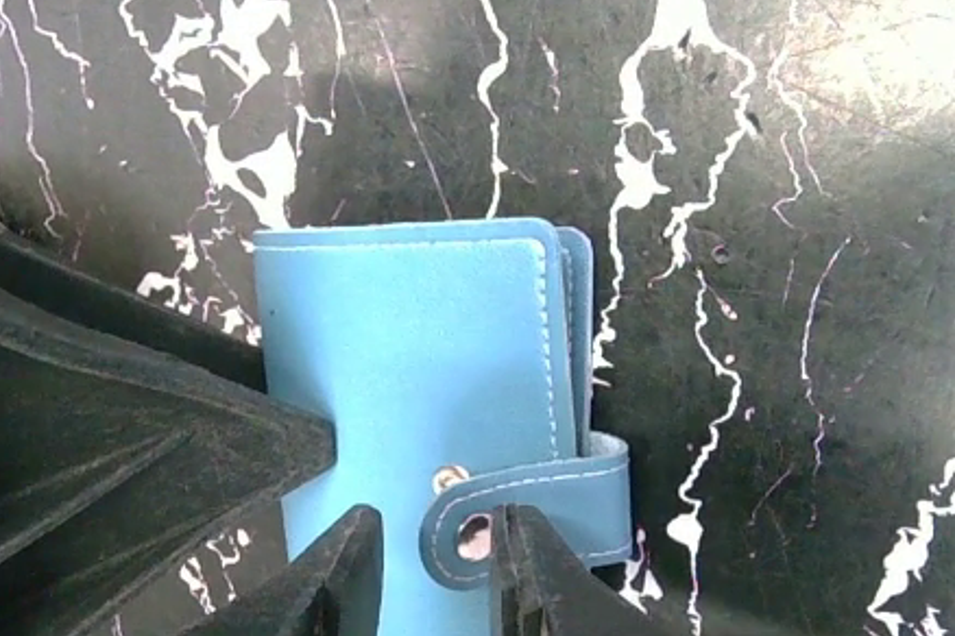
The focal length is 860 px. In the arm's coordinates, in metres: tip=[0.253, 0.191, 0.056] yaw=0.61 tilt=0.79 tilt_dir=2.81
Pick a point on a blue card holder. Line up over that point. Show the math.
Blue card holder: pixel (439, 338)
Where the gripper would land: (485, 487)
Offset right in the picture ≈ -0.012 m
Offset up in the picture ≈ 0.027 m
Picture right, in the arm's axes = (cos(yaw), sin(yaw)) = (cos(0.61), sin(0.61)) = (0.820, 0.573)
Picture up, in the arm's axes = (-sin(yaw), cos(yaw)) = (-0.573, 0.820)
Move = offset right × picture right + offset up × picture up = -0.012 × (0.820, 0.573) + 0.027 × (-0.573, 0.820) = (-0.025, 0.015) m
New position = tip + move = (0.253, 0.191) + (-0.025, 0.015) = (0.228, 0.206) m
Distance to move = √((-0.025)² + 0.015²) = 0.029 m
Lined up already (within 0.02 m)? 0.029 ≥ 0.02, so no
